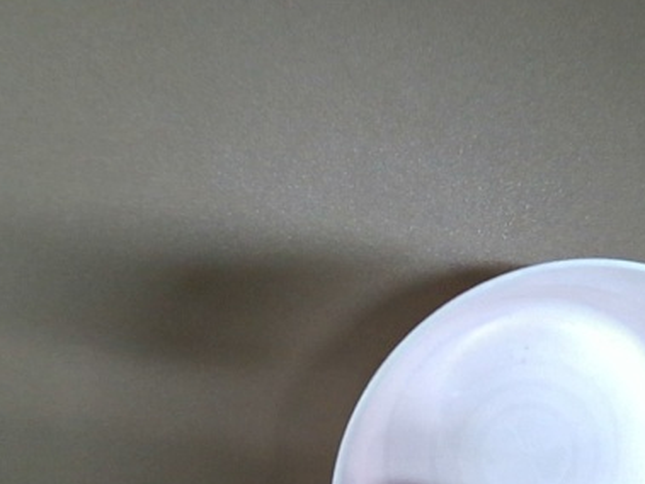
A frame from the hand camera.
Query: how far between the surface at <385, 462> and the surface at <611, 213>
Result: 96 millimetres
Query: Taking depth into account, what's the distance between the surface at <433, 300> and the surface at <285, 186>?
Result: 53 millimetres
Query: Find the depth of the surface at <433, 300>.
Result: 187 millimetres
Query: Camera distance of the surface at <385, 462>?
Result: 183 millimetres
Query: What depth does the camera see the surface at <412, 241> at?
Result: 187 millimetres
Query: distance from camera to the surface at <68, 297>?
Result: 185 millimetres
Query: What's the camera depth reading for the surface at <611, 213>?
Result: 188 millimetres
